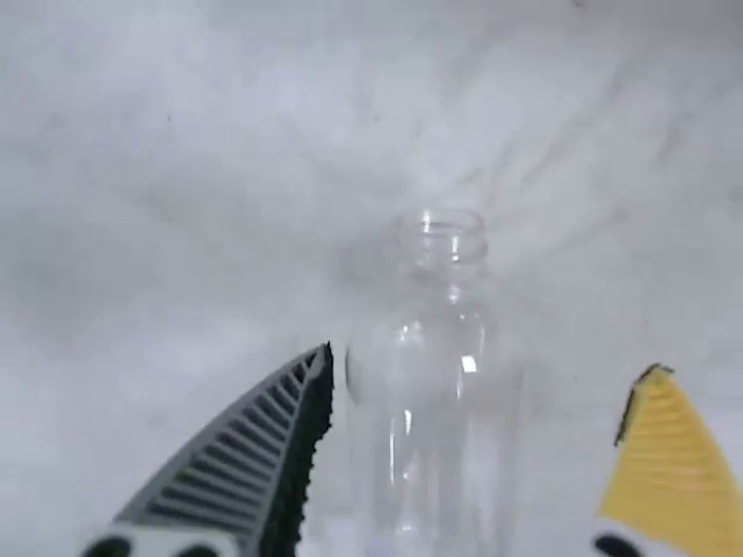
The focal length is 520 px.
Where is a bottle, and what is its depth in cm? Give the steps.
Pixel: (434, 371)
Edge pixels: (346, 383), (521, 383)
Span in the image = 521 − 346 = 175 px
Real span ≈ 4.9 cm
Distance from the camera = focal length × real span ÷ span in the image = 520 × 4.9 ÷ 175 = 14.6 cm
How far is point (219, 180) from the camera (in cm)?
12.7
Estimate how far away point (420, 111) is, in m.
0.123
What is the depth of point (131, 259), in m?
0.134
